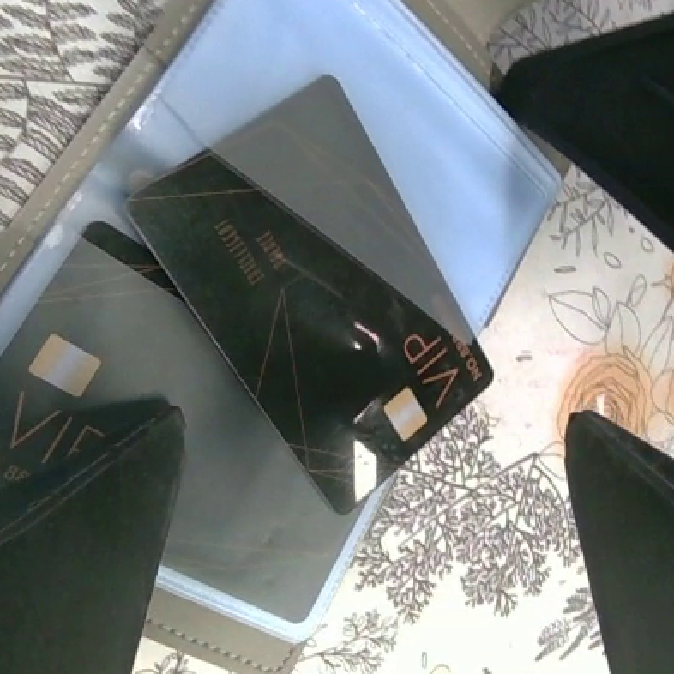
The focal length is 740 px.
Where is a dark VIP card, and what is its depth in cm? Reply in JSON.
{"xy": [359, 374], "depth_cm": 16.4}
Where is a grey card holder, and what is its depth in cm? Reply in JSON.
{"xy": [26, 357], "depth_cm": 14.0}
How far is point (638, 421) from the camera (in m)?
0.23
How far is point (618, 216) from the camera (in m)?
0.22
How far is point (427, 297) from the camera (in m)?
0.17
